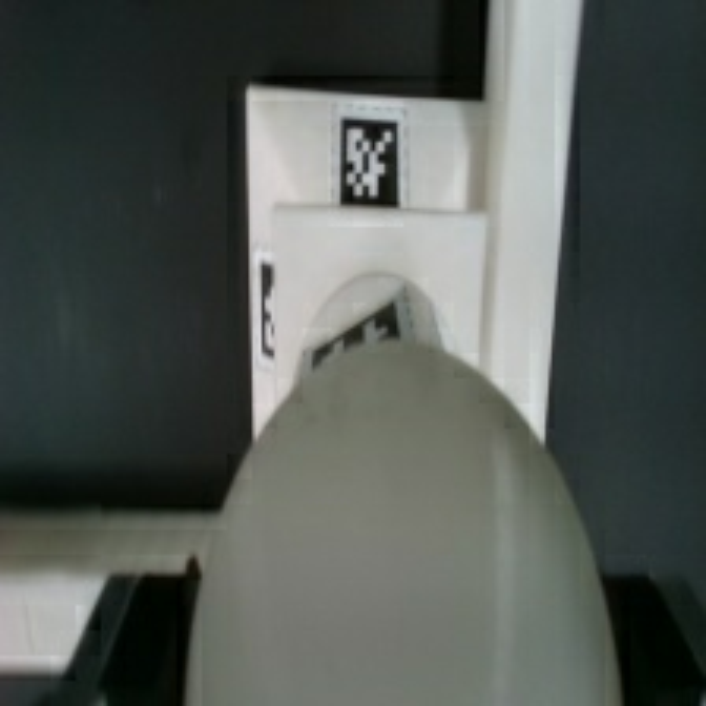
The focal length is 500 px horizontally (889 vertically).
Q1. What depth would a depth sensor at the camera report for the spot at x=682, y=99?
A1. Close to 18.8 cm.

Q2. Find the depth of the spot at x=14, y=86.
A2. The depth is 18.0 cm.

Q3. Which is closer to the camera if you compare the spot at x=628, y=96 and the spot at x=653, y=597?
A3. I'd say the spot at x=653, y=597.

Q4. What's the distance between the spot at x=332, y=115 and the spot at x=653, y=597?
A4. Approximately 12.9 cm.

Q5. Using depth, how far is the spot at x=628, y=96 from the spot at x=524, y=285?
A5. I'd say 6.5 cm.

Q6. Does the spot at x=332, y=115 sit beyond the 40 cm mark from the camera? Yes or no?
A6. No.

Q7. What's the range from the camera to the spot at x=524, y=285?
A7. The depth is 16.7 cm.

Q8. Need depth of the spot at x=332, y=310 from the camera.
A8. 13.2 cm or so.

